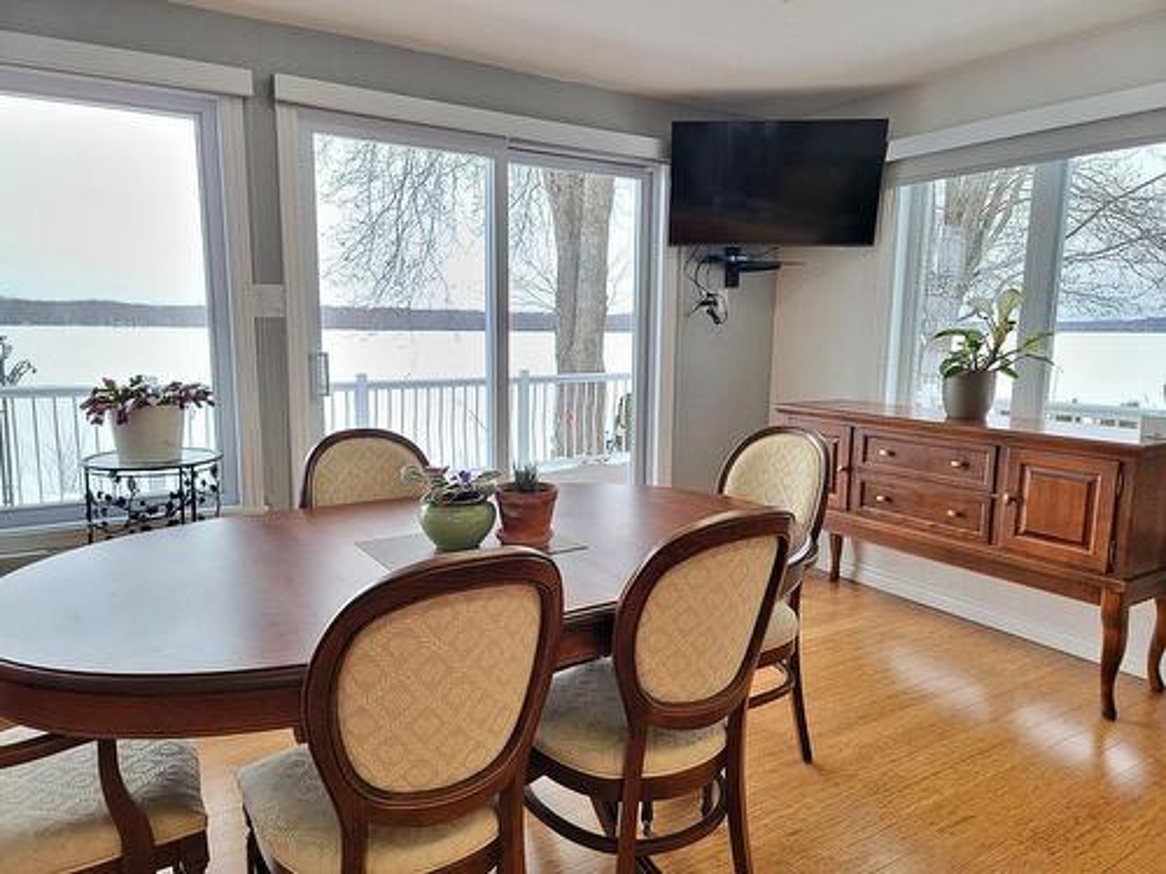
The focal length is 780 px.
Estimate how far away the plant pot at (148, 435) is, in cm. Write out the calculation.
Endpoints: (112, 435), (184, 435)
True size ≈ 24.4 cm
Apparent size = 184 - 112 = 72 px
Distance = focal length · true size / apparent size = 780 · 24.4 / 72 = 264.3 cm
